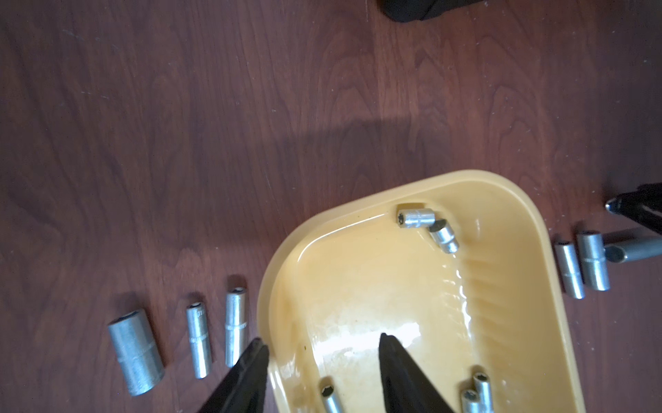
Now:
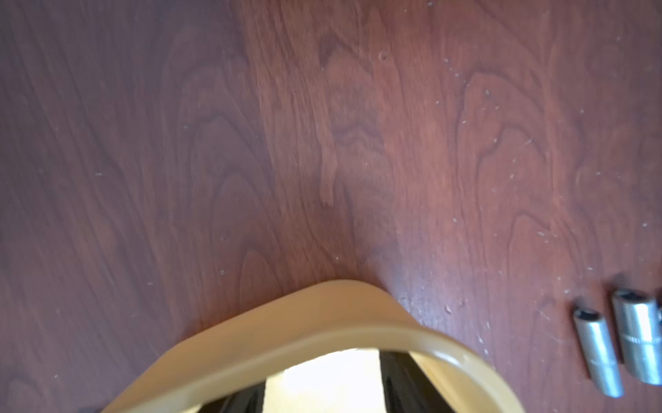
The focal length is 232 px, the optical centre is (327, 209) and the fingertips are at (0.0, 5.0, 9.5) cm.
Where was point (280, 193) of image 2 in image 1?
[383, 139]
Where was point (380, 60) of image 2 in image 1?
[448, 70]
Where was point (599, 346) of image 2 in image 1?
[568, 262]
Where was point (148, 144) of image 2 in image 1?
[308, 96]
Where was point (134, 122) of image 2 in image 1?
[301, 82]
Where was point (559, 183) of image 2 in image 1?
[545, 158]
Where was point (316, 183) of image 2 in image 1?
[405, 136]
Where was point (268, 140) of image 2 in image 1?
[380, 106]
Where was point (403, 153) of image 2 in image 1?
[458, 126]
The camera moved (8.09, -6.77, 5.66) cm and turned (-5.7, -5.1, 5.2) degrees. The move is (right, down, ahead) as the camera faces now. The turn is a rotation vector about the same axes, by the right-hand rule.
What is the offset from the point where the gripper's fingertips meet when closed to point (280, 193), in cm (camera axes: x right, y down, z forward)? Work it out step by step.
Same point in image 1: (383, 139)
Lens distortion: small
With the camera's turn undone = (383, 139) rotated by (5.7, 5.1, -5.2) degrees = (400, 105)
Shift in x = 400 - 280 = 120 px
Pixels from centre = 400 - 327 = 73 px
Depth = (focal length · move right - pixels from centre · move ahead) / shift = (232 · 8.09 - 73 · 5.66) / 120 = (1876.88 - 413.18) / 120 = 1463.7 / 120 = 12.2 cm
Right of the camera = (x - centre x) · depth / focal length = (280 - 327) · 12.2 / 232 = -2.5 cm
Down from the camera = (y - centre y) · depth / focal length = (193 - 209) · 12.2 / 232 = -0.8 cm
From the fingertips = (right, down, depth) - fingertips = (-2.5, -0.8, 12.2) - (0.0, 5.0, 9.5) = (-2.5, -5.8, 2.7) cm
Would closing now pinch that exact spot? no
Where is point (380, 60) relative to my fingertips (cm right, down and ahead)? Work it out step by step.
Same point in image 1: (448, 70)
Lens distortion: small
With the camera's turn undone = (448, 70) rotated by (5.7, 5.1, -5.2) degrees = (470, 15)
Shift in x = 470 - 380 = 90 px
Pixels from centre = 470 - 327 = 143 px
Depth = (focal length · move right - pixels from centre · move ahead) / shift = (232 · 8.09 - 143 · 5.66) / 90 = (1876.88 - 809.38) / 90 = 1067.5 / 90 = 11.9 cm
Right of the camera ≈ 2.7 cm
Down from the camera ≈ -7.2 cm
From the fingertips = (right, down, depth) - fingertips = (2.7, -7.2, 11.9) - (0.0, 5.0, 9.5) = (2.7, -12.2, 2.4) cm
Would closing now pinch that exact spot? no
